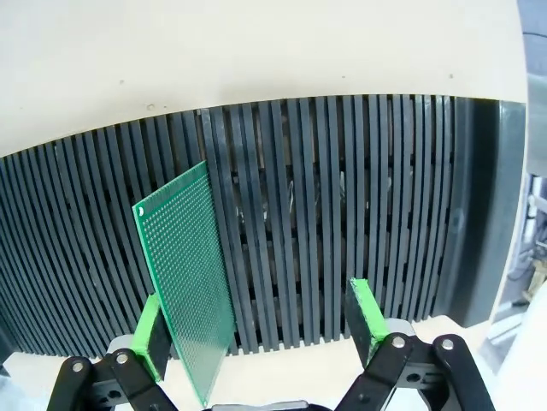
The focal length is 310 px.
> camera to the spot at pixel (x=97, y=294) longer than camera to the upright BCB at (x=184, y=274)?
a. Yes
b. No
a
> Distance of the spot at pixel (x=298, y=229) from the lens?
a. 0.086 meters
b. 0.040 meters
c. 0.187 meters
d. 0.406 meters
c
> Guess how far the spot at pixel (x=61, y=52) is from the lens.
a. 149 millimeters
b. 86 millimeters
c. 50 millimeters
a
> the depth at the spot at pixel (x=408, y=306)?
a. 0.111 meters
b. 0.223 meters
b
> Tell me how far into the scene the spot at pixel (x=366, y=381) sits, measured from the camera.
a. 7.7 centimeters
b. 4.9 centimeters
a
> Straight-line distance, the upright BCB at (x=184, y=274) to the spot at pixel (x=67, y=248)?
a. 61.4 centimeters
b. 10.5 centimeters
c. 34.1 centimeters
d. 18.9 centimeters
b
